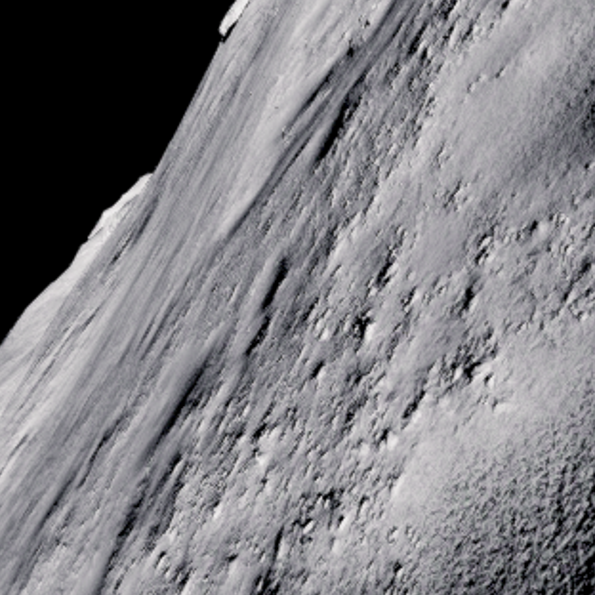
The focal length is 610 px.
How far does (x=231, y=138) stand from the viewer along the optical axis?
10817 millimetres

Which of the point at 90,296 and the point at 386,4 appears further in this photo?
the point at 90,296

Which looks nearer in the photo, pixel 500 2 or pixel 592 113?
pixel 592 113

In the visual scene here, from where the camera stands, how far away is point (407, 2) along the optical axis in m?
5.16

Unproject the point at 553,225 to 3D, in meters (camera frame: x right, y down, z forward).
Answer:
(0.74, -0.20, 1.70)

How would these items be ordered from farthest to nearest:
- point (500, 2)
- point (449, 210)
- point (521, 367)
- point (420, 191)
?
point (500, 2), point (420, 191), point (449, 210), point (521, 367)

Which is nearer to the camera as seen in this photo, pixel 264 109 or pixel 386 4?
pixel 386 4

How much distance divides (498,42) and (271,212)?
2.77 meters

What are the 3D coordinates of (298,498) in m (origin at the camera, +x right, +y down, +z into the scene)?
(0.01, 0.76, 2.29)

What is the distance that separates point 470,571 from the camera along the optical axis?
4.52 feet

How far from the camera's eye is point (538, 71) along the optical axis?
2.19m

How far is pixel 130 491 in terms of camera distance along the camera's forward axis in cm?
477

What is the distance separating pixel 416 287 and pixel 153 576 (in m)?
2.25

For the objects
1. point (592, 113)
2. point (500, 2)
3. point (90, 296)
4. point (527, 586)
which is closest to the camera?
point (527, 586)

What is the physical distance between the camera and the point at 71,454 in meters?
9.07

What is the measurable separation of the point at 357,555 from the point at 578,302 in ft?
3.20

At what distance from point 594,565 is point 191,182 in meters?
14.7

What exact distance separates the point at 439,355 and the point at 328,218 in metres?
1.82

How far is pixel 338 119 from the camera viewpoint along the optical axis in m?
4.62

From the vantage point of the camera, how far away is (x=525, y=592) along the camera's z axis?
1216 millimetres

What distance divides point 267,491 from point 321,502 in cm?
49

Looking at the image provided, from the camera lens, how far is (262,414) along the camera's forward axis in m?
3.03

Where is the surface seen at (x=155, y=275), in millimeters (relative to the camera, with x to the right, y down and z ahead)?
(-2545, -388, 11429)
